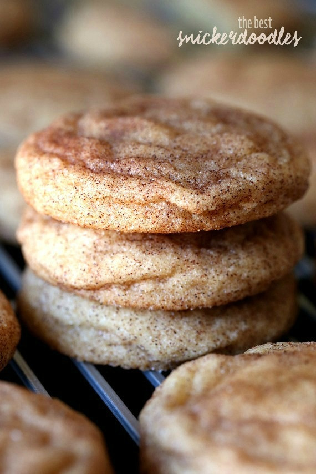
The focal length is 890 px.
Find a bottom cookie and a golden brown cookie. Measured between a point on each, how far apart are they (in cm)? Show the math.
Bottom cookie: at (151, 327), depth ≈ 24.8 cm
Golden brown cookie: at (162, 167), depth ≈ 23.4 cm
Gap across the image ≈ 4.4 cm
Depth gap = 24.8 - 23.4 = 1.4 cm
Distance = √(gap across the image² + depth gap²) = √(4.4² + 1.4²) = 4.6 cm
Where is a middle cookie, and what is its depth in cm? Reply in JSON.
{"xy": [161, 261], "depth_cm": 23.8}
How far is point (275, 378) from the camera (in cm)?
20.4
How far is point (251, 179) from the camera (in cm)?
23.4
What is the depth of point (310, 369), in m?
0.208
